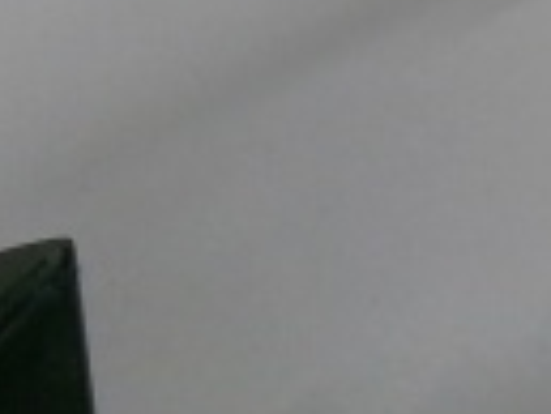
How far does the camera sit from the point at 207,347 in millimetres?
143

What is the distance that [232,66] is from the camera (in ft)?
0.579

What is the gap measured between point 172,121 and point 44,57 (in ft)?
0.096

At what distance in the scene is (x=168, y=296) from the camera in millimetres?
149

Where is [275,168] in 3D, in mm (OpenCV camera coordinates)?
(0, -7, 162)

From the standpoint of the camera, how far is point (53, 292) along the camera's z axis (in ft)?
0.291

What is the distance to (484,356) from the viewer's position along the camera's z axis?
0.138 m

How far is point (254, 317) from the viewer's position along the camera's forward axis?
0.477 ft

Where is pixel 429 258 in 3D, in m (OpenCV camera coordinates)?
(0.025, 0.008, 0.149)

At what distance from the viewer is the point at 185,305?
5.81 inches

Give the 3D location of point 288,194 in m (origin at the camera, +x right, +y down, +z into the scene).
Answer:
(0.003, -0.002, 0.158)

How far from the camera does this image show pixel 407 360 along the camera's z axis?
0.139 m

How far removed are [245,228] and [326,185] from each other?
0.052 ft

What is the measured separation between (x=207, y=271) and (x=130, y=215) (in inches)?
0.68

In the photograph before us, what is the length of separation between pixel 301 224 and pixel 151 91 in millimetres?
40

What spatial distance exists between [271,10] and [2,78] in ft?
0.169

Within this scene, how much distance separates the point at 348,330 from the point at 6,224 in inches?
2.34

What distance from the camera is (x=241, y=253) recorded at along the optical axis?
0.500 ft
